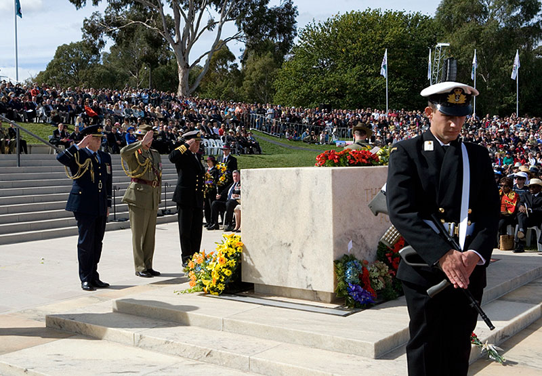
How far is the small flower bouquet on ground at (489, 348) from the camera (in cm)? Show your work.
Edge pixels: (471, 339), (506, 360)
True span ≈ 33.0 cm
Span in pixels = √((506 - 471)² + (360 - 339)²) = 41 px
Focal length ≈ 570 px
Distance from the camera = focal length · true span / span in pixels = 570 · 33.0 / 41 = 458.8 cm
